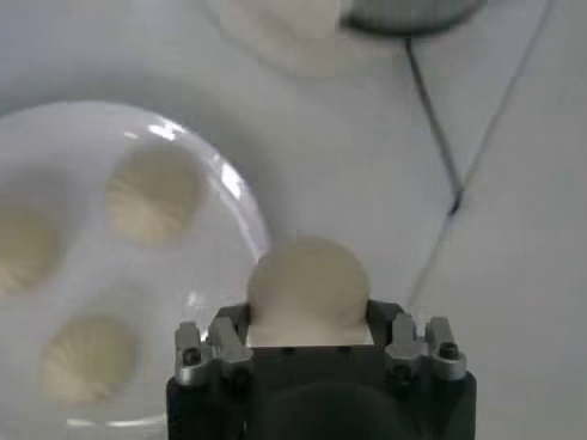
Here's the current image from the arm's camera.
From where this photo was taken, how far away is the baozi at (307, 289), in m?
About 0.230m
Give me the depth of the plate at (231, 191). (Unit: m)
About 0.398m
How far away from the viewer does point (575, 194) sit, in m?
About 0.566m
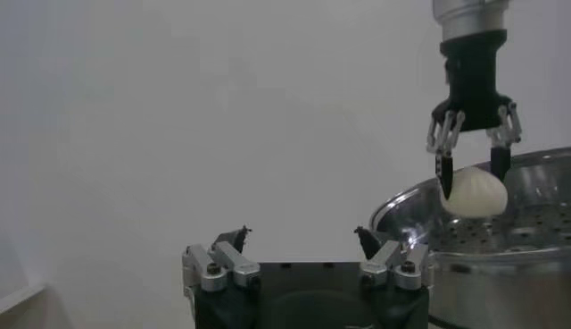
From where this photo was taken, how far away is the bun at (473, 193), in m?
About 0.343m
Give me the depth of point (549, 130). (Unit: m)
About 0.600m
How far away from the viewer does point (63, 183) sit, in m?
About 0.584m
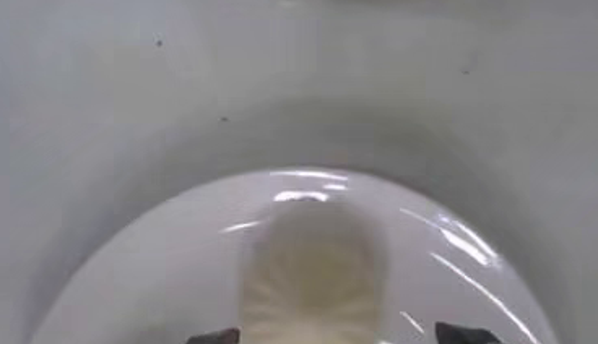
From where this photo was taken, how far away is the plate baozi at (314, 302), in m?
About 0.312m
Give me the depth of point (156, 8). (Unit: m)
About 0.347m
How far away from the viewer does point (324, 301) sit, in m?
About 0.312m
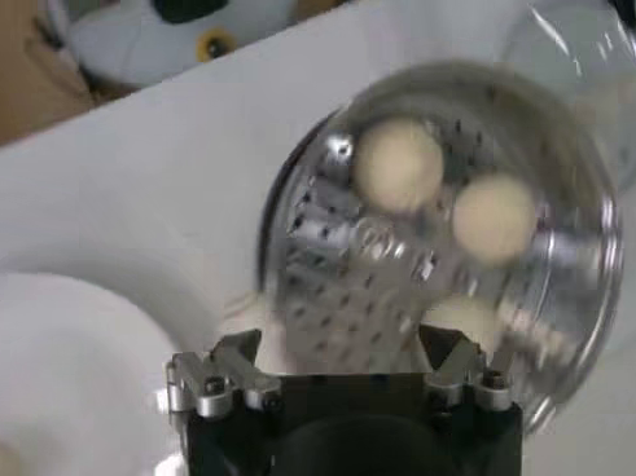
From where this photo was taken, how far away is point (517, 201), in m?
About 0.359m
Give me the depth of the steamer at (561, 324). (Unit: m)
About 0.376m
How far away from the viewer does point (325, 175) sit, in m?
About 0.358m
